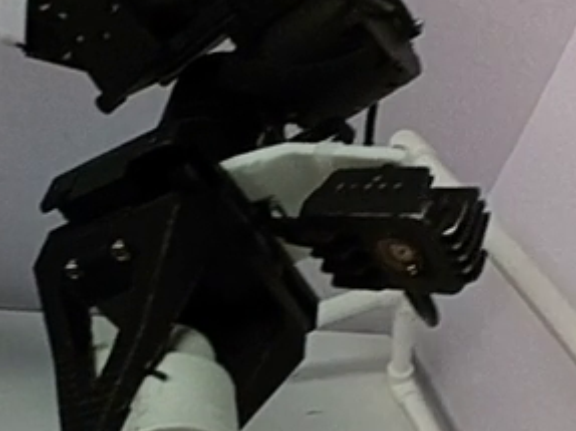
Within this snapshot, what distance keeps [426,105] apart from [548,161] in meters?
0.18

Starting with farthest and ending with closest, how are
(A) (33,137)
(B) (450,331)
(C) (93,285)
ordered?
(B) (450,331), (A) (33,137), (C) (93,285)

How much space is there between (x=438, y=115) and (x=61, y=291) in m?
0.72

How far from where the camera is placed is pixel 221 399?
18.9 cm

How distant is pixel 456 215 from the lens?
0.622 ft

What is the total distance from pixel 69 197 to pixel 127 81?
0.267ft

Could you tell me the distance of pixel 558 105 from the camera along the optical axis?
869mm

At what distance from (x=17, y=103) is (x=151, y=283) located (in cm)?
55.7

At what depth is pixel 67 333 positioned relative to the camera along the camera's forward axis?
0.671 ft

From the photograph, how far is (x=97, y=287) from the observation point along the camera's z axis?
0.709 feet

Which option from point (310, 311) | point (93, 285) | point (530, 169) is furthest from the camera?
point (530, 169)

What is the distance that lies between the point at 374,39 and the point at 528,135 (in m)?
0.71

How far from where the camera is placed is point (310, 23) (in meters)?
0.27

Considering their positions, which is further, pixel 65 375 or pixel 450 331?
pixel 450 331

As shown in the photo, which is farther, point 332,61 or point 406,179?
point 332,61

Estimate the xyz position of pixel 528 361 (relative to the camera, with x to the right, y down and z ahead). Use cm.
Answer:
(31.2, 17.8, 83.9)

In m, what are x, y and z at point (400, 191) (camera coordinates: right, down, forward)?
(0.032, -0.007, 0.197)

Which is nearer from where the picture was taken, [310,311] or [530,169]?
[310,311]

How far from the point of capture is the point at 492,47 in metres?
0.83

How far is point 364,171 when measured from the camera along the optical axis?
21.1 centimetres

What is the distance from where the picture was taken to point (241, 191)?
0.781 ft

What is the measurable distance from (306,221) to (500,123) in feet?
2.49

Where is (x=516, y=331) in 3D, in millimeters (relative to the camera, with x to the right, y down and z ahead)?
(303, 145, 871)
